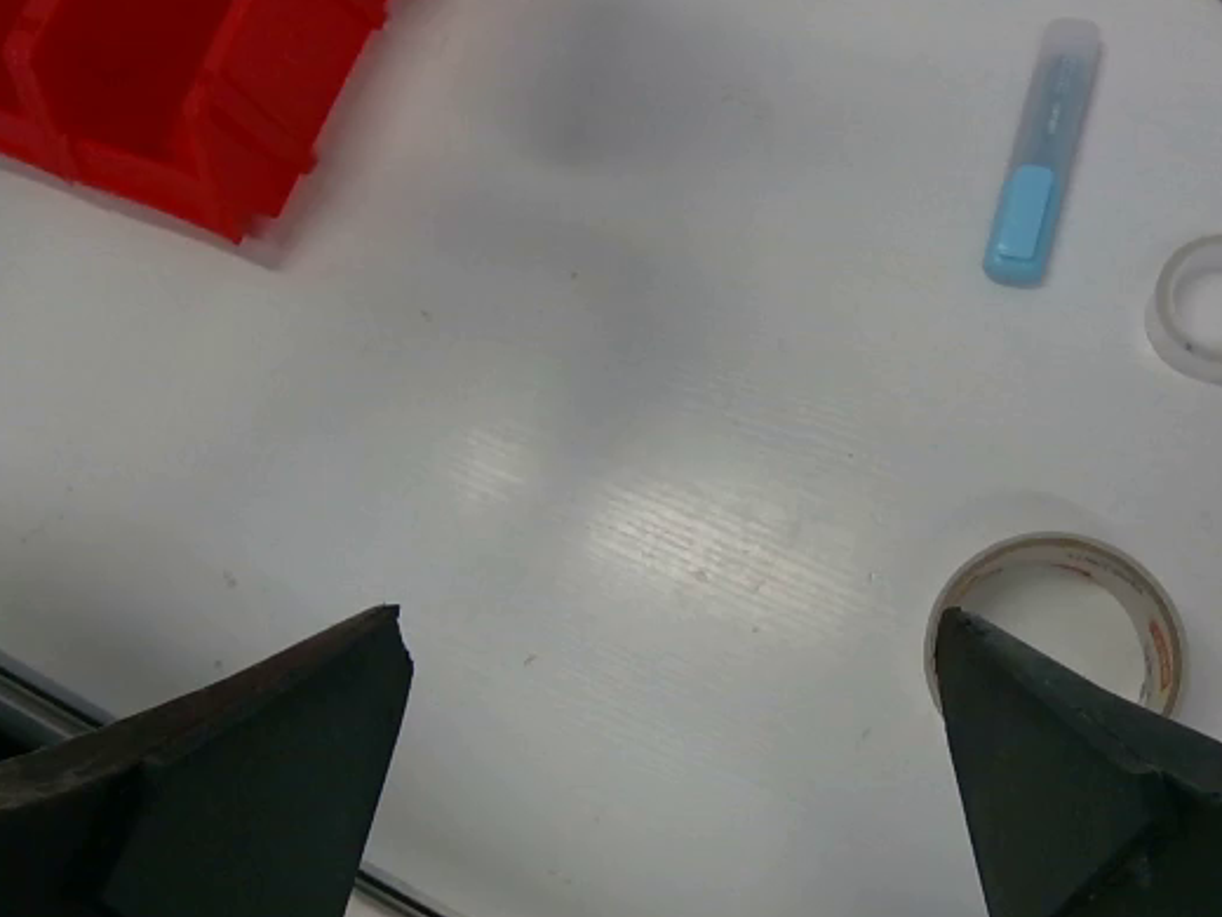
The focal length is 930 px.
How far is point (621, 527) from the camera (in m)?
0.401
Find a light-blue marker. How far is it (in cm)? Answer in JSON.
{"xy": [1037, 184], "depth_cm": 37.5}
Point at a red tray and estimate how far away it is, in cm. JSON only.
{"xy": [210, 62], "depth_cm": 41.0}
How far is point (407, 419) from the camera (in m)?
0.438
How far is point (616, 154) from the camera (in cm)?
44.1
